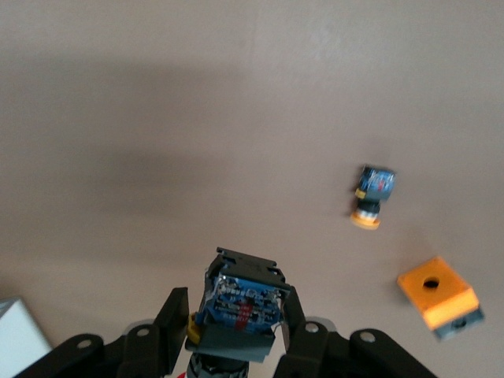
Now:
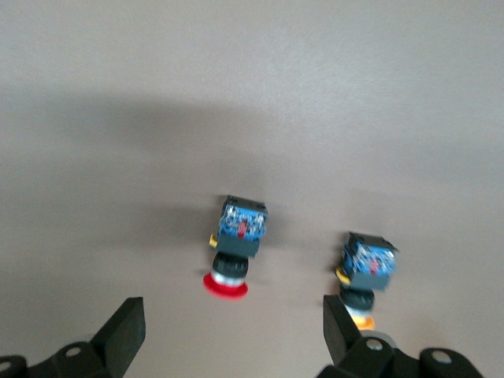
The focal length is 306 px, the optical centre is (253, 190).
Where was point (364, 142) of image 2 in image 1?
[376, 103]
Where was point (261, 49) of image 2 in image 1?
[311, 44]
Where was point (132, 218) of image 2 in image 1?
[224, 159]
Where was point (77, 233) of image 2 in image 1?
[188, 170]
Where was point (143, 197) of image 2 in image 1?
[232, 144]
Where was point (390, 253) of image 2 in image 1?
[393, 175]
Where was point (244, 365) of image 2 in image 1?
[293, 257]
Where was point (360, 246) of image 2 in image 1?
[373, 171]
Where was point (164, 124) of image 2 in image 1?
[247, 95]
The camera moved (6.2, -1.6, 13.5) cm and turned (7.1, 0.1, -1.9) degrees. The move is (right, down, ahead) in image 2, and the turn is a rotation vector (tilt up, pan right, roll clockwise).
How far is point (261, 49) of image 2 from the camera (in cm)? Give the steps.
Same point in image 1: (311, 44)
Lens distortion: small
Without the rotation = (311, 44) rotated by (-7.1, -0.1, 1.9) degrees = (312, 90)
Parallax in x = 312 − 261 = 51 px
Pixels from centre = 312 − 253 = 59 px
Depth = (focal length × move right − pixels from centre × move ahead) / parallax = (306 × 6.2 − 59 × 13.5) / 51 = (1897.2 − 796.5) / 51 = 1100.7 / 51 = 21.6 cm
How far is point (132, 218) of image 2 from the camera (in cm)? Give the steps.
Same point in image 1: (224, 159)
Lens distortion: small
Without the rotation = (224, 159) rotated by (-7.1, -0.1, 1.9) degrees = (224, 196)
Parallax in x = 224 − 132 = 92 px
Pixels from centre = 224 − 253 = -29 px
Depth = (focal length × move right − pixels from centre × move ahead) / parallax = (306 × 6.2 − (-29) × 13.5) / 92 = (1897.2 − (-391.5)) / 92 = 2288.7 / 92 = 24.9 cm
